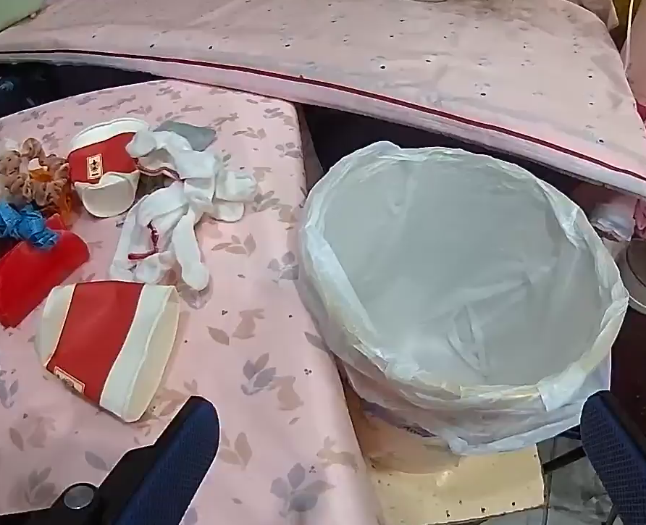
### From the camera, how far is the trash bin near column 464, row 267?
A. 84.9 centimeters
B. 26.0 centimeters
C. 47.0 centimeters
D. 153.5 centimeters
C.

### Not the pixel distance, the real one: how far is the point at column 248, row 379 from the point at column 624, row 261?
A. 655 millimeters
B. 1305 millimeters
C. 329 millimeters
A.

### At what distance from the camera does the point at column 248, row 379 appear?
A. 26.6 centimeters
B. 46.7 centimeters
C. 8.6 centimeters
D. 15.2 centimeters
A.

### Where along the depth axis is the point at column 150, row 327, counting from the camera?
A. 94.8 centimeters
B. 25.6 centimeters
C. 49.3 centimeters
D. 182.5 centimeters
B.

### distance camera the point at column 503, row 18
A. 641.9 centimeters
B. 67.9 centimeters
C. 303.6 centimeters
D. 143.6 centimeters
B.

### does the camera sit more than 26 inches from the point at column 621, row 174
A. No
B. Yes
A.

